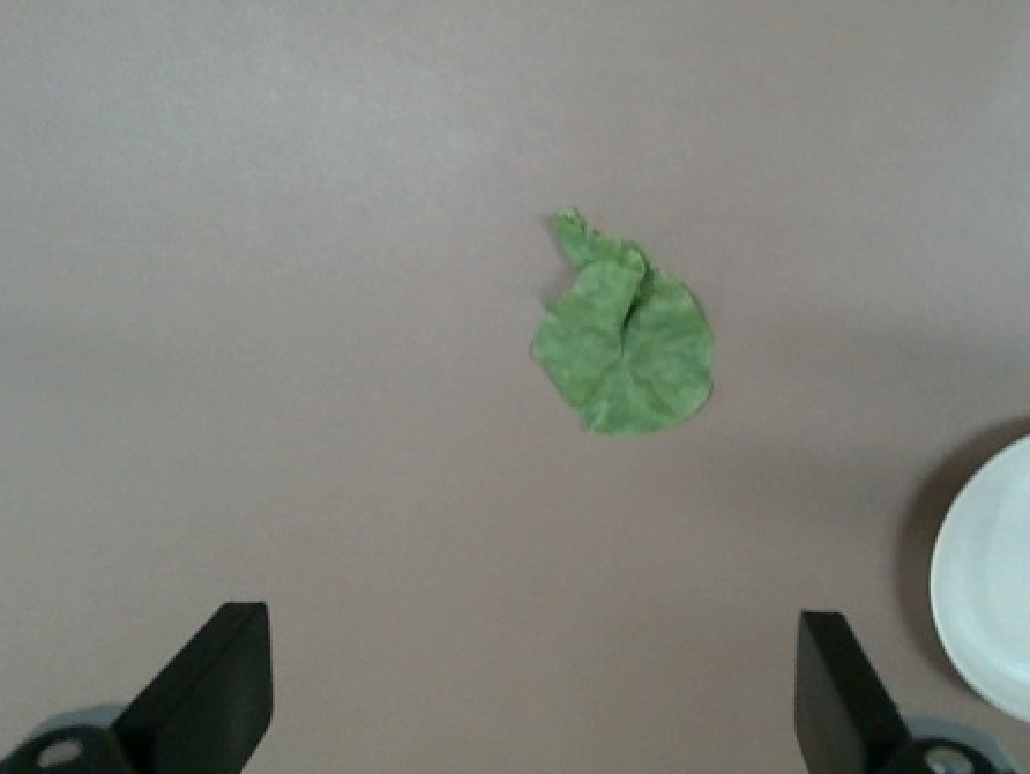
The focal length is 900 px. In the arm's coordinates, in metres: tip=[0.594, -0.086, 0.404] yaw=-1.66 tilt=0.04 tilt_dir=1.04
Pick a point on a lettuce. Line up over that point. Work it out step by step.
Lettuce: at (624, 354)
Where the gripper would land: (599, 370)
Gap right in the image: about 0.016 m
Gap up in the image: about 0.010 m
Image right, in the arm's axes = (cos(yaw), sin(yaw)) = (cos(-1.66), sin(-1.66)) = (-0.089, -0.996)
Image up, in the arm's axes = (-sin(yaw), cos(yaw)) = (0.996, -0.089)
Move = gap right * image right + gap up * image up = 0.016 * (-0.089, -0.996) + 0.010 * (0.996, -0.089) = (0.009, -0.017) m
Goal = tip + move = (0.594, -0.086) + (0.009, -0.017) = (0.603, -0.103) m
Distance to move = sqrt(0.009^2 + (-0.017)^2) = 0.019 m
Lined up before the move (within 0.02 m)? 0.019 < 0.02, so yes
